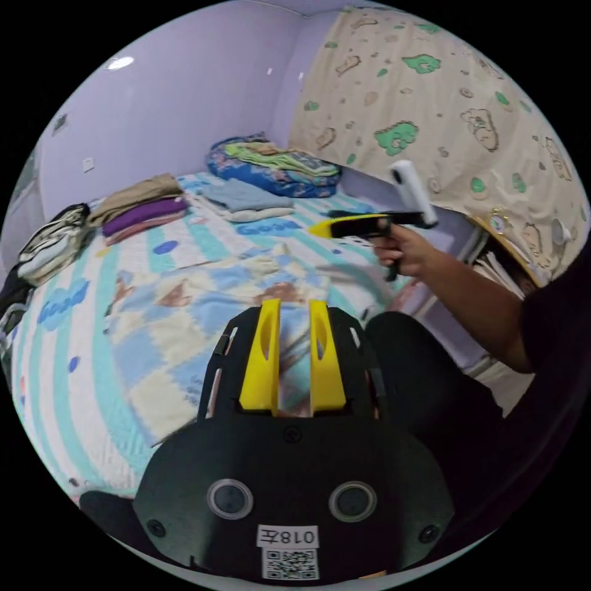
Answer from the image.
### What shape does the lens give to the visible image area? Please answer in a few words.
Circular, with black corners

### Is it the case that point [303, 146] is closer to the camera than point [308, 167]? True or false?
false

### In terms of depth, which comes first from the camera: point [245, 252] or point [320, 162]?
point [245, 252]

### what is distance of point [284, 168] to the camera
0.999 metres

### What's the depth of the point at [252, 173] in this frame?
1.079 metres

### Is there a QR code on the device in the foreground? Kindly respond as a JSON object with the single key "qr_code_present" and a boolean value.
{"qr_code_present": true}

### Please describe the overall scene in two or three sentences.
The photo shows a bedroom with pale purple walls, where stacks of folded fabric rest on a bed with a striped, patterned cover. A black gripper with yellow jaws occupies the foreground, and a person on the right holds a similar black and yellow device. Behind them hangs a beige cloth printed with cartoon dinosaurs.

